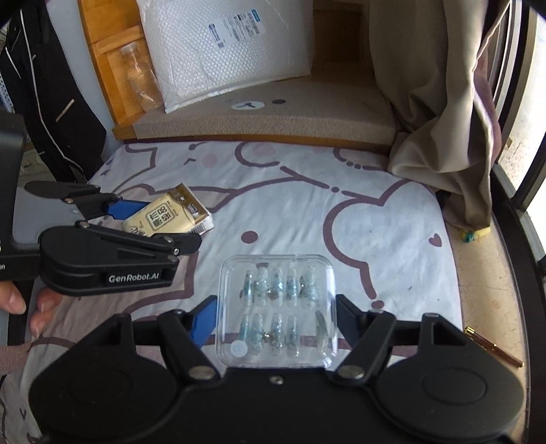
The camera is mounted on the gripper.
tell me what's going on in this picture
two black grippers with blue tips are working over a white surface printed with purplish-brown outlines. the one at the bottom has a clear case between its tips, and the one on the left, with a person's fingers showing beside it, is holding a small yellowish pack. behind them there's a white bubble mailer on a wooden-framed ledge and a beige curtain by the window.

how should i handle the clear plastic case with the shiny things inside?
hold it gently by its two sides and keep it level, so the case doesn't crack and the things inside don't get jostled.

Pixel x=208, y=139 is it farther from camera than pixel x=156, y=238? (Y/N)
Y

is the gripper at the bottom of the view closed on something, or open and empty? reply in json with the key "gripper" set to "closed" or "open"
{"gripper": "closed"}

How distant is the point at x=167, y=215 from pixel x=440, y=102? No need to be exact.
roughly 0.46 m

